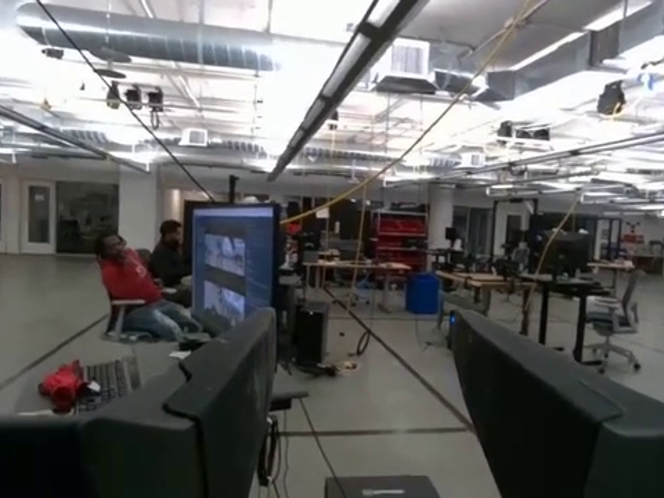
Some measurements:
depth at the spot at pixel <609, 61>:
3.36 m
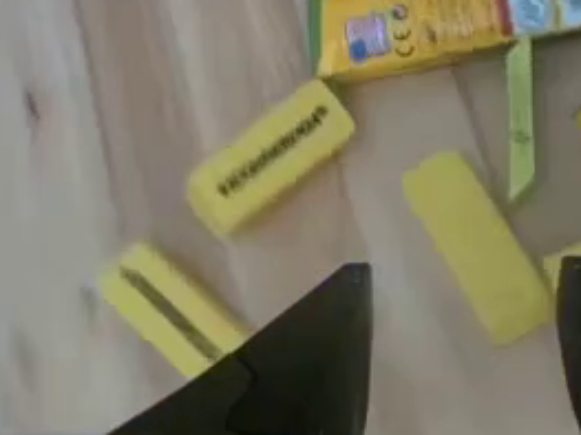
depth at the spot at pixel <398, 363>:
0.22 m
